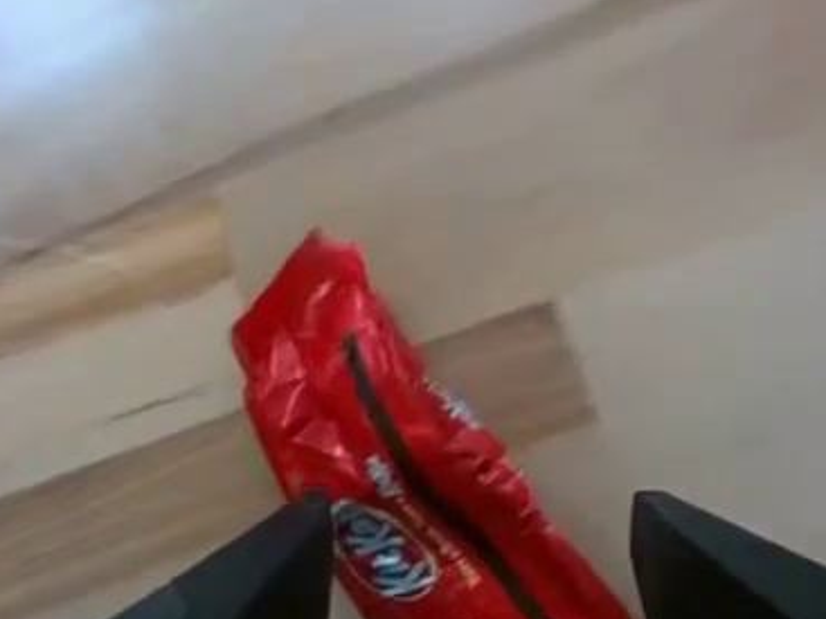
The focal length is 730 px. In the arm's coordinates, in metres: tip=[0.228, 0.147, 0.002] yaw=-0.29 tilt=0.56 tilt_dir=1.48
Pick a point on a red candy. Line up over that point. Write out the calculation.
Red candy: at (435, 548)
Spot straight below the gripper: (485, 520)
Gap right in the picture ~ -0.008 m
Gap up in the picture ~ -0.004 m
Picture right, in the arm's axes = (cos(yaw), sin(yaw)) = (cos(-0.29), sin(-0.29)) = (0.958, -0.286)
Picture up, in the arm's axes = (-sin(yaw), cos(yaw)) = (0.286, 0.958)
Move = gap right * picture right + gap up * picture up = -0.008 * (0.958, -0.286) + (-0.004) * (0.286, 0.958) = (-0.009, -0.002) m
New position = tip + move = (0.228, 0.147) + (-0.009, -0.002) = (0.219, 0.145) m
Distance to move = sqrt((-0.009)**2 + (-0.002)**2) = 0.009 m
Lined up before the move (within 0.02 m)? 0.009 < 0.02, so yes
